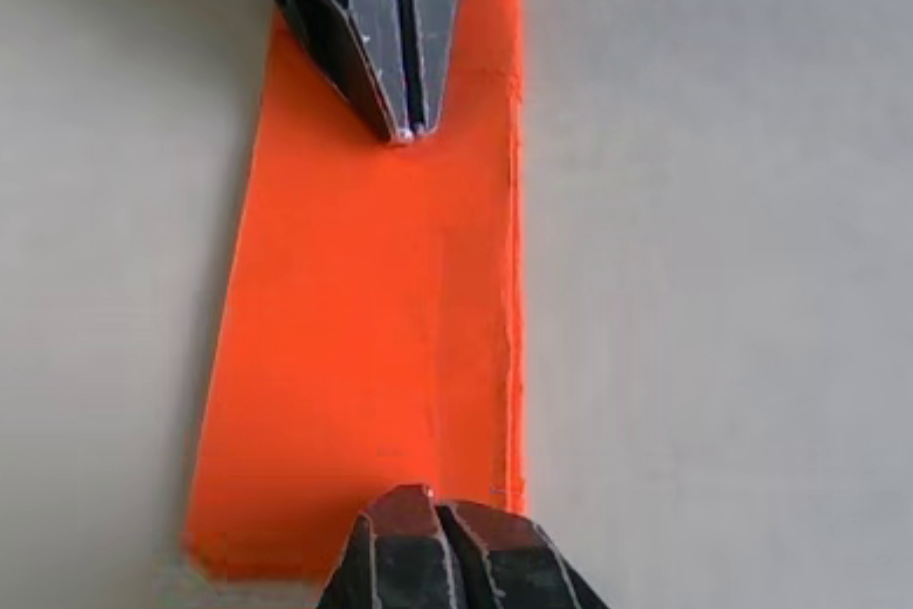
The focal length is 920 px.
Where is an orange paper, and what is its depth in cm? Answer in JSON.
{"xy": [368, 354], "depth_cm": 11.7}
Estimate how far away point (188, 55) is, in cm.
15.2
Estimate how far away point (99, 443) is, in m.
0.123
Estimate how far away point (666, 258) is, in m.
0.129
